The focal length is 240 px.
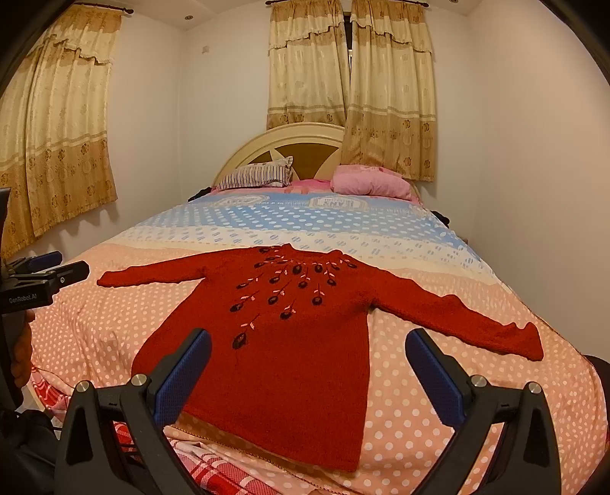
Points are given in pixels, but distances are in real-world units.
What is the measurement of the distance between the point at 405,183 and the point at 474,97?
4.161 feet

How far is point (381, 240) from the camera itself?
0.745m

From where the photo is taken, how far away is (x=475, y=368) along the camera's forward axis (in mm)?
253

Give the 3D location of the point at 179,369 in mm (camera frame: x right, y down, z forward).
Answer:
(-48, 40, 73)

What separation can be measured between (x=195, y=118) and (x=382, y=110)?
1.866m

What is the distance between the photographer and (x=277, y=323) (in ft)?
1.211

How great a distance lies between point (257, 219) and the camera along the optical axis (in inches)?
37.84

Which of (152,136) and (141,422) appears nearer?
(141,422)

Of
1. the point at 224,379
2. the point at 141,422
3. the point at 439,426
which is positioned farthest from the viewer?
the point at 224,379

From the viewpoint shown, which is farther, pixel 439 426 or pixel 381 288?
pixel 381 288

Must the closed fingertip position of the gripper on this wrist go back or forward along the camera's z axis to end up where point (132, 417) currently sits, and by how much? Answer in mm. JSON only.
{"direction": "back", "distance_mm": 87}

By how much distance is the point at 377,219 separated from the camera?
38.71 inches

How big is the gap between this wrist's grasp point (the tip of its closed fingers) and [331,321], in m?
0.254

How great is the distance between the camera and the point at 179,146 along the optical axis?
209.4 centimetres

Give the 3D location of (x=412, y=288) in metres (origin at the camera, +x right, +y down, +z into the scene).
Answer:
(0.222, 0.055, 0.462)

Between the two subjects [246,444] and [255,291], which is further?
[255,291]

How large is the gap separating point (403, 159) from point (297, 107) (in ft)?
3.332

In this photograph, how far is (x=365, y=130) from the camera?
1.687 meters

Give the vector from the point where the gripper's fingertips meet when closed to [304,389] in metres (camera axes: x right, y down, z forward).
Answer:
(-0.004, 0.122, 0.136)

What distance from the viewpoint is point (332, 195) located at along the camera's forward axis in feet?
4.691

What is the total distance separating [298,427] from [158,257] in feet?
2.106

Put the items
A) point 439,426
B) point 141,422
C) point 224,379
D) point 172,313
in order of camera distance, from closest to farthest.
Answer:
point 141,422
point 439,426
point 224,379
point 172,313

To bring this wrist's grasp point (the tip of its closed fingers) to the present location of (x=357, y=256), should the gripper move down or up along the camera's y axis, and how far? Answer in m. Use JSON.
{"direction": "up", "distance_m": 0.053}

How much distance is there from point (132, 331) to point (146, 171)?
6.877ft

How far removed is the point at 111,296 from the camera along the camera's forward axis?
43.0 cm

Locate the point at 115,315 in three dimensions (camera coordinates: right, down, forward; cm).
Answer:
(-41.0, 11.2, 37.2)

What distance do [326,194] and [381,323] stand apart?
1211mm
